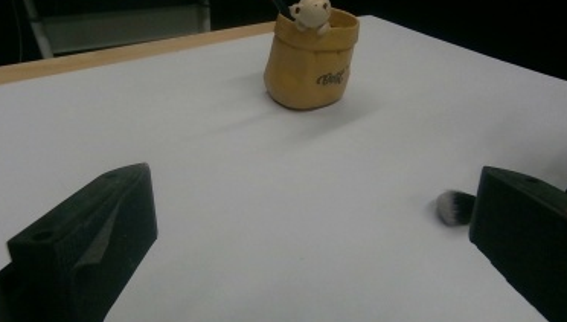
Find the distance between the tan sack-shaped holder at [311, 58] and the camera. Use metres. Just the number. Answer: 0.285
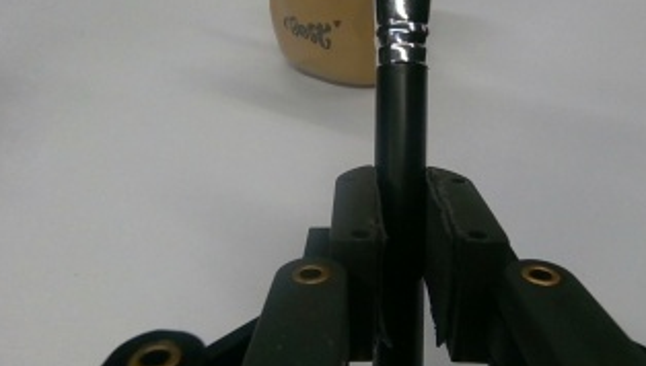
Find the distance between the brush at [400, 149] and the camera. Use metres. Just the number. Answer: 0.090
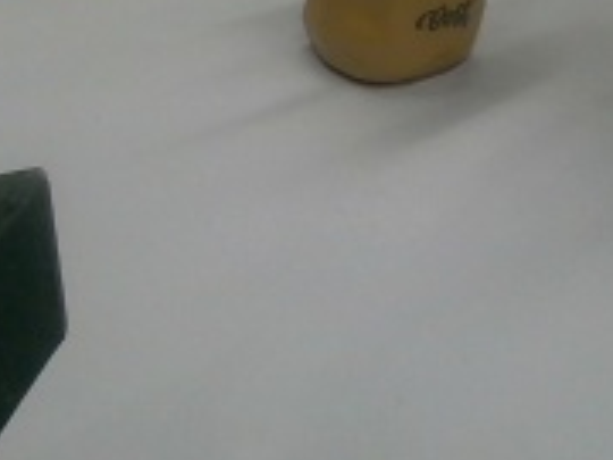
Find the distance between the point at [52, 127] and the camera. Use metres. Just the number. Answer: 0.293
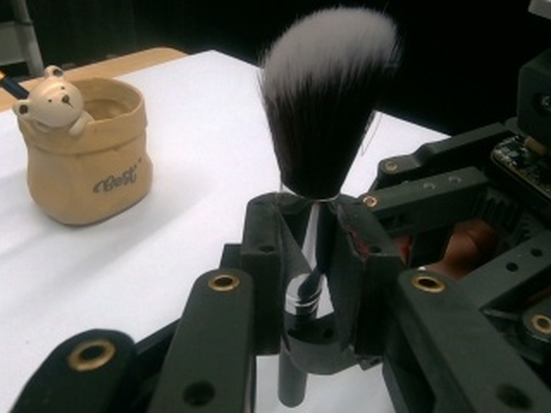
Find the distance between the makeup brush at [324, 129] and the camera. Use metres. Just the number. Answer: 0.079
